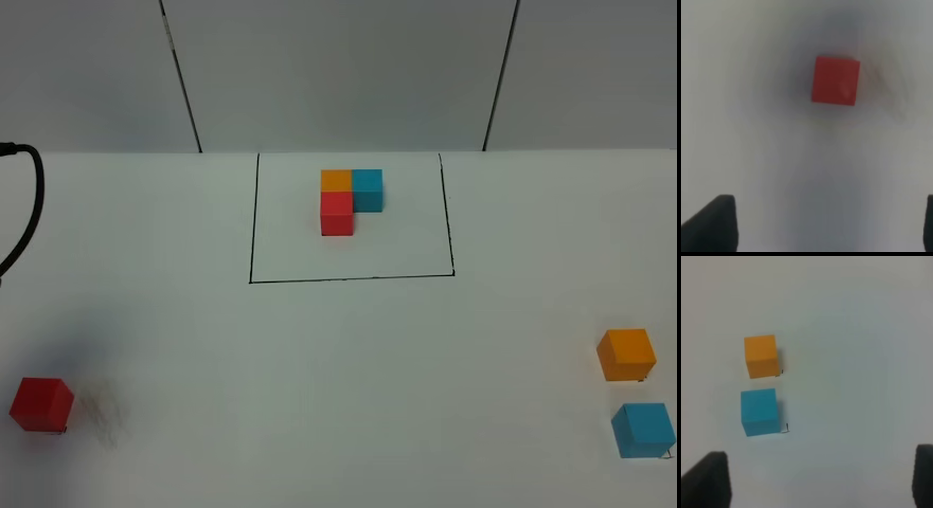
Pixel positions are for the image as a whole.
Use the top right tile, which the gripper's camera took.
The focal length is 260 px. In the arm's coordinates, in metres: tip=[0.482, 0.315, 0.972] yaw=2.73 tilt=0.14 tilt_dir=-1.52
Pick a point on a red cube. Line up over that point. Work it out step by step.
Red cube: pixel (835, 80)
Spot straight below the gripper: (834, 106)
Gap right in the image: about 0.000 m
Gap up in the image: about 0.028 m
Image right, in the arm's axes = (cos(yaw), sin(yaw)) = (cos(2.73), sin(2.73)) = (-0.916, 0.400)
Image up, in the arm's axes = (-sin(yaw), cos(yaw)) = (-0.400, -0.916)
Move = gap right * image right + gap up * image up = 0.000 * (-0.916, 0.400) + 0.028 * (-0.400, -0.916) = (-0.011, -0.026) m
Goal = tip + move = (0.482, 0.315) + (-0.011, -0.026) = (0.471, 0.289) m
Length of the move = sqrt((-0.011)^2 + (-0.026)^2) = 0.028 m
Lined up to begin with (within 0.02 m)? 0.028 >= 0.02, so no
